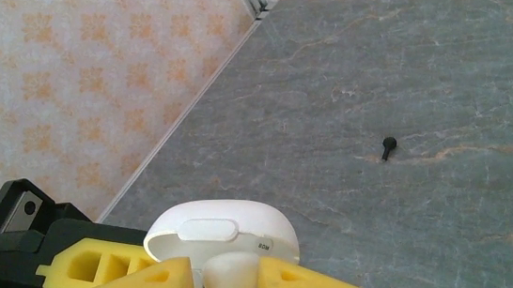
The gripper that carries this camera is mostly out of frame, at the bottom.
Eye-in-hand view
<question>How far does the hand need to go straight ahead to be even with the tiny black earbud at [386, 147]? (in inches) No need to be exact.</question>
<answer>roughly 13in</answer>
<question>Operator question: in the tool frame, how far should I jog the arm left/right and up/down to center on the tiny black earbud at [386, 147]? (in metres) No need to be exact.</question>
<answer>right 0.20m, then down 0.14m</answer>
